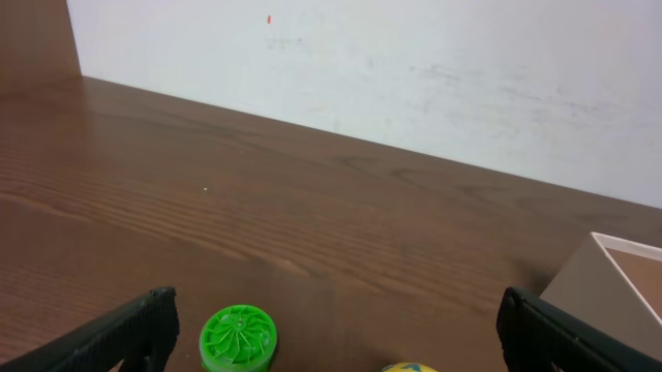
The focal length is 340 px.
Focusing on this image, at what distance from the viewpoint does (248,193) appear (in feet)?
1.362

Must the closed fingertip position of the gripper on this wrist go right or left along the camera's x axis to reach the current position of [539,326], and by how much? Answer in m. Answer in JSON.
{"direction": "right", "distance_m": 0.046}

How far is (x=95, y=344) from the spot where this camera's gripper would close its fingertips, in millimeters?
55

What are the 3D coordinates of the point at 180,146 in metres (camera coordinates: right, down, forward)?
(-0.220, -0.058, 0.480)

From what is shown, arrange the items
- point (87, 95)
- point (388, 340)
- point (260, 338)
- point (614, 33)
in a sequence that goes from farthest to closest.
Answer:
point (87, 95)
point (614, 33)
point (388, 340)
point (260, 338)

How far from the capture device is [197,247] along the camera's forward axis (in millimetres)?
325

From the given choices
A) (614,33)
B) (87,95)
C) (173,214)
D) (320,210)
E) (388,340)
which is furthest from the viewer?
(87,95)

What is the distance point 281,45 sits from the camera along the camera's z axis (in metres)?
0.554

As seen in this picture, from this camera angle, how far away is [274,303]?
0.288 meters

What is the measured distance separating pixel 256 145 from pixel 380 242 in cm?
25.8

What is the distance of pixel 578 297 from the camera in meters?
0.281

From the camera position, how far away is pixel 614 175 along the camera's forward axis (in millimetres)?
591

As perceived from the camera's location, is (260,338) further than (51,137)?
No

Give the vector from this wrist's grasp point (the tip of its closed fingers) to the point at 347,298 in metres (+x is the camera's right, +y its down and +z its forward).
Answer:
(0.013, 0.069, 0.213)

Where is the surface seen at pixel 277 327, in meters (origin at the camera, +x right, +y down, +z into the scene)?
(-0.045, 0.113, 0.270)

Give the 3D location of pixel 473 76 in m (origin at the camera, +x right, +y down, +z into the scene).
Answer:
(0.225, -0.177, 0.538)

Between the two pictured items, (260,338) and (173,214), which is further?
(173,214)

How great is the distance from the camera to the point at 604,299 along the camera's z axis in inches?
10.05

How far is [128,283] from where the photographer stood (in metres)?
0.277

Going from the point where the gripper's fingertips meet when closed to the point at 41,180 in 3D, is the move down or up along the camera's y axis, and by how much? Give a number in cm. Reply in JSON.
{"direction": "up", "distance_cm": 4.1}

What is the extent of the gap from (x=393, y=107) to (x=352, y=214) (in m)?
0.249

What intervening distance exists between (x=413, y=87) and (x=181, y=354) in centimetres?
49.3

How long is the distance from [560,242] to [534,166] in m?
0.193

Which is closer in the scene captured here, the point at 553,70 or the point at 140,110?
the point at 553,70

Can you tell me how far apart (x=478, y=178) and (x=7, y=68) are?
772 millimetres

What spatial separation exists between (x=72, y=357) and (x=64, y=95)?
65.0 cm

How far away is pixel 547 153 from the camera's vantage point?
586 millimetres
